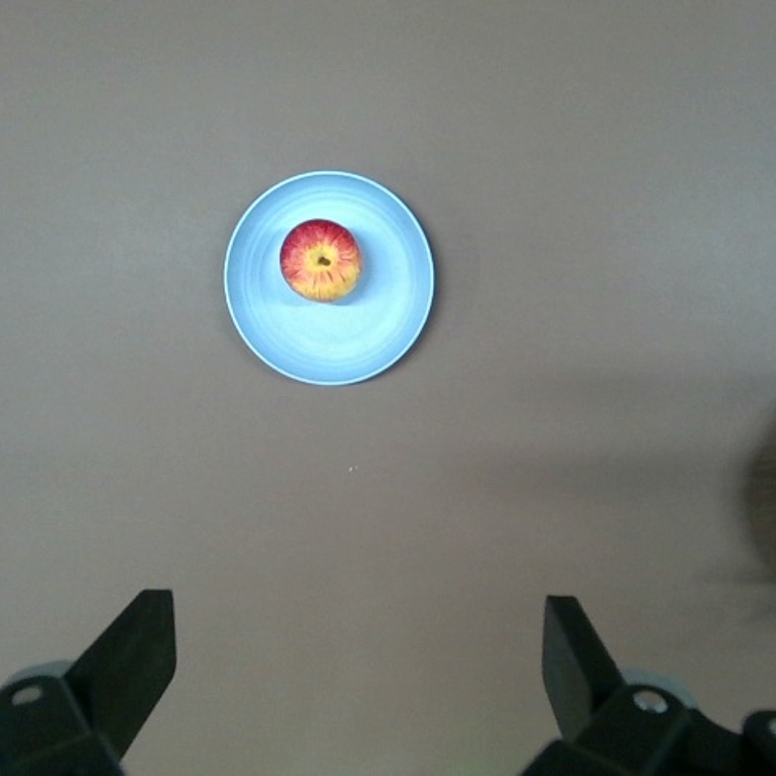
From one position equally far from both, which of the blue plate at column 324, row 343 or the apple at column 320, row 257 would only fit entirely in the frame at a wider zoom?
the blue plate
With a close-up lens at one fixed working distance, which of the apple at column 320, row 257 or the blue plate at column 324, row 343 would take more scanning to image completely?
the blue plate
